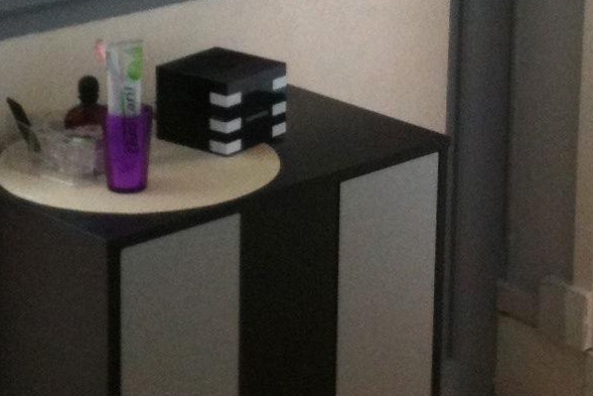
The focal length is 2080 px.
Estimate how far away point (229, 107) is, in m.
2.802
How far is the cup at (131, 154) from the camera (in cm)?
264.7
